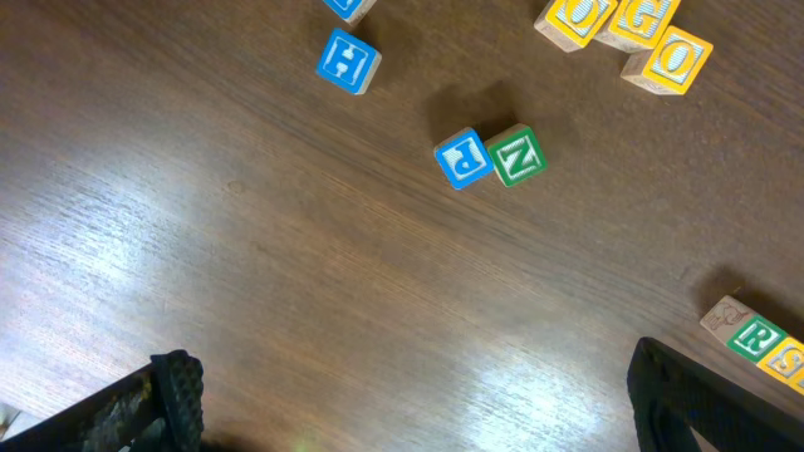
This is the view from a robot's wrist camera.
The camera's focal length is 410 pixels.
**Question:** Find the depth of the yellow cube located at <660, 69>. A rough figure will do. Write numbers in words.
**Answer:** Twenty-four centimetres

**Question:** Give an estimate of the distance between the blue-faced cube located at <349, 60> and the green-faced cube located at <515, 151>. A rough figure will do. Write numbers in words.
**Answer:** Twelve centimetres

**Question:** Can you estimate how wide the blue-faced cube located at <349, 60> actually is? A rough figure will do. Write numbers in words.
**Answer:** Three centimetres

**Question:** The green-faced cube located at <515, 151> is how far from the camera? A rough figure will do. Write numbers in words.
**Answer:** Twenty-six centimetres

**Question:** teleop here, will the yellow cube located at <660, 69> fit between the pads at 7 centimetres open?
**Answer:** Yes

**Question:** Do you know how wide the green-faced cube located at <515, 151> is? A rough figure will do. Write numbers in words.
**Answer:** Three centimetres

